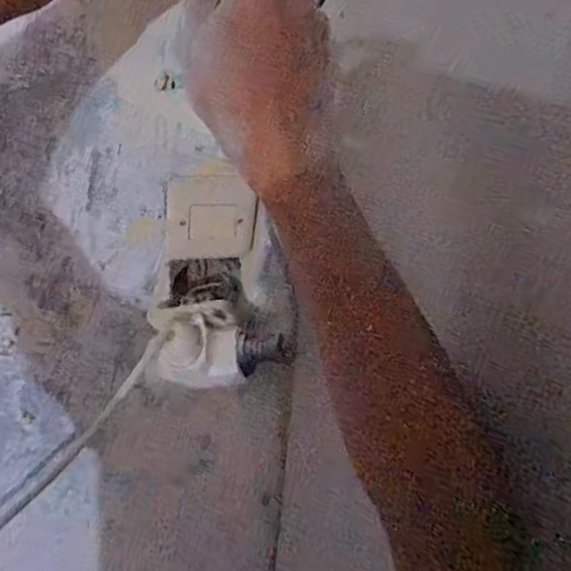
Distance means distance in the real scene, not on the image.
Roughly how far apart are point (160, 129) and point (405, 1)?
0.672 feet

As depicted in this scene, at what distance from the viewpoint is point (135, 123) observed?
0.388m

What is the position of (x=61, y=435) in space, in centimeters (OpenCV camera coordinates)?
(-24.2, 15.8, 53.8)

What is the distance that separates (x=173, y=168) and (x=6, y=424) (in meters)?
0.323

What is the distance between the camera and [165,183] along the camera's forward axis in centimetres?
42.4

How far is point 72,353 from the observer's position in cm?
49.6

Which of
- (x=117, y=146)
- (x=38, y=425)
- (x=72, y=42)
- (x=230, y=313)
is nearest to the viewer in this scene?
(x=72, y=42)

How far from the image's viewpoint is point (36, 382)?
49.8cm

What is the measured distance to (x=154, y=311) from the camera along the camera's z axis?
494mm

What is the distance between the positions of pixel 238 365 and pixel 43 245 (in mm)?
199

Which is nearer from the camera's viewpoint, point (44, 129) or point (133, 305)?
point (44, 129)

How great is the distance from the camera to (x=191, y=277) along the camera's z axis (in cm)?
48.6

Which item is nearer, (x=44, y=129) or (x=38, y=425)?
(x=44, y=129)

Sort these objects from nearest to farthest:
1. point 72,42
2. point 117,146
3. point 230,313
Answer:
1. point 72,42
2. point 117,146
3. point 230,313

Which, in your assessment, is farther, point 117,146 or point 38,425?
point 38,425

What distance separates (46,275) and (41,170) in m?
0.101

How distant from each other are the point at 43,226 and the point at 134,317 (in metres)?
0.130

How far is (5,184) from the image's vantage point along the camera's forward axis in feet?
1.235

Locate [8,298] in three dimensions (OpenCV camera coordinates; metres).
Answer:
(-0.253, 0.011, 0.435)

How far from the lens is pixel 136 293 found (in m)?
0.480

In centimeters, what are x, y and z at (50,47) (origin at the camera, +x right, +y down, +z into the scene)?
(-17.3, -17.5, 33.4)

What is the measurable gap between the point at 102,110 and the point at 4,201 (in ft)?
0.364

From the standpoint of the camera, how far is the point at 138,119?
38.6 cm
